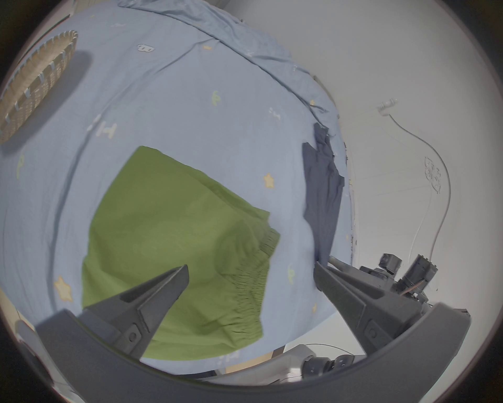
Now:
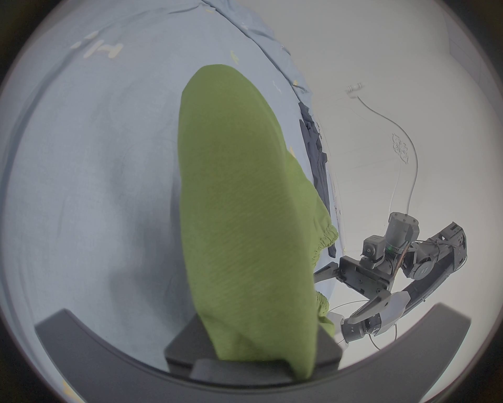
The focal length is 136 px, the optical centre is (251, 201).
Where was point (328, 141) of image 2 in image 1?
[355, 163]
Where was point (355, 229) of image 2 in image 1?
[369, 264]
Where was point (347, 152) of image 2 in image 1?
[374, 176]
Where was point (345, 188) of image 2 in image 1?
[366, 217]
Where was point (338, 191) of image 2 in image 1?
[358, 219]
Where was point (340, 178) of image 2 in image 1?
[362, 205]
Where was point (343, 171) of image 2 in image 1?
[367, 197]
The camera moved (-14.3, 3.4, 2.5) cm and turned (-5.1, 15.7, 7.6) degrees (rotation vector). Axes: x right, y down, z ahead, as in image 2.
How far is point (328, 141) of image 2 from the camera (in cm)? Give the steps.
Same point in image 1: (355, 163)
Lens distortion: too large to triangulate
Depth by eye ≈ 91.7 cm
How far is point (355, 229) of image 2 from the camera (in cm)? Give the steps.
Same point in image 1: (369, 264)
Lens distortion: too large to triangulate
Depth by eye ≈ 71.6 cm
